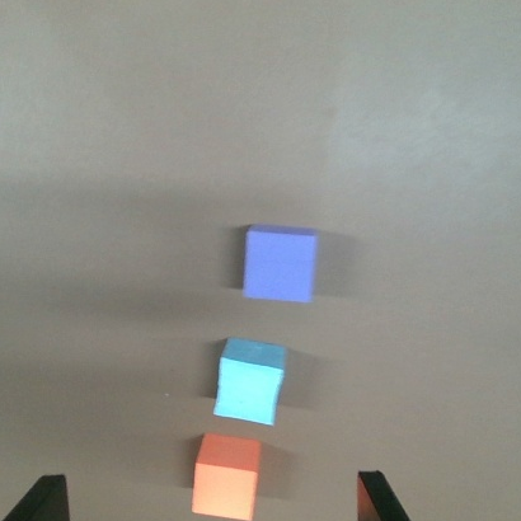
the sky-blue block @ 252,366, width Something like 2.3 inches.
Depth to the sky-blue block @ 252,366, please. About 18.3 inches.
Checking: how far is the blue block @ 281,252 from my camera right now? The camera is 16.8 inches from the blue block @ 281,252.
